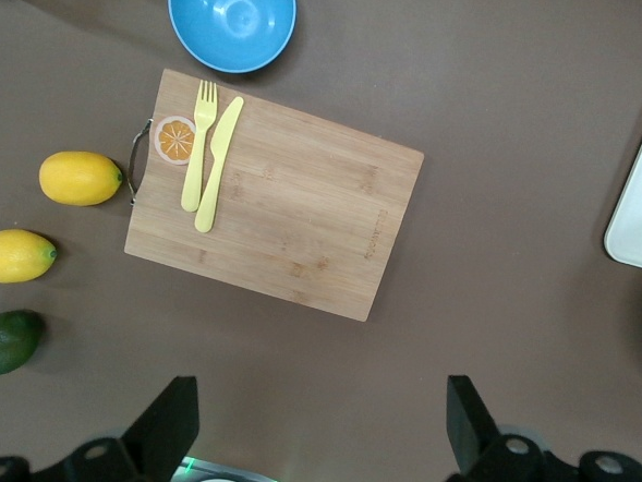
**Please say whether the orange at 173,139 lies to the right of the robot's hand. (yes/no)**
No

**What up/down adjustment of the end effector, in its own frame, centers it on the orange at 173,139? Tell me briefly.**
Shift 13.5 cm up.

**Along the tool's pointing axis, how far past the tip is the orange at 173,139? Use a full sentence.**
The along-axis distance from the fingertips to the orange at 173,139 works out to 35.2 cm.

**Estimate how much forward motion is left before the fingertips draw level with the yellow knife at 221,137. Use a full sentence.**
Along where the gripper points, the separation between its tips and the yellow knife at 221,137 is 35.6 cm.

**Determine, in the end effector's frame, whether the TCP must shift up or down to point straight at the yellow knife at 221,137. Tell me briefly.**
You'd move up.

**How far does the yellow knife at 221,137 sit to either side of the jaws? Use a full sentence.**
The left-right offset of the yellow knife at 221,137 with respect to the end effector is 14.5 cm left.

